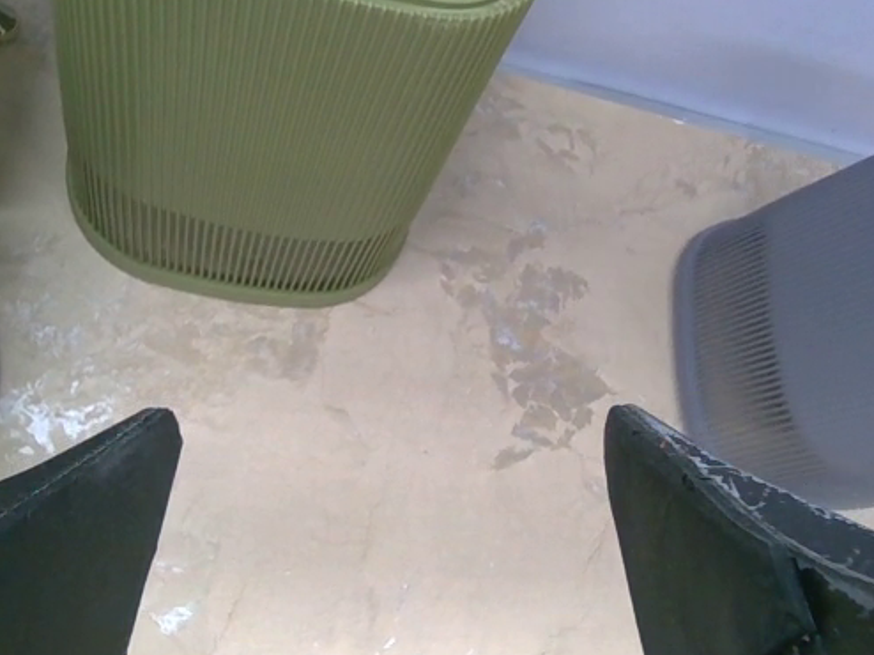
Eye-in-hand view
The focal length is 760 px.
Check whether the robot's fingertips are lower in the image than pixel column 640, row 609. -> No.
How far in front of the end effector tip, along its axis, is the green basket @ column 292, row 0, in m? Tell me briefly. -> 0.180 meters along the approach axis.
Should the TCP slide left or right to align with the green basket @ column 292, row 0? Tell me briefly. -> The green basket @ column 292, row 0? left.
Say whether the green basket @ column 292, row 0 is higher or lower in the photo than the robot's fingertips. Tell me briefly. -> The green basket @ column 292, row 0 is higher in the photo.
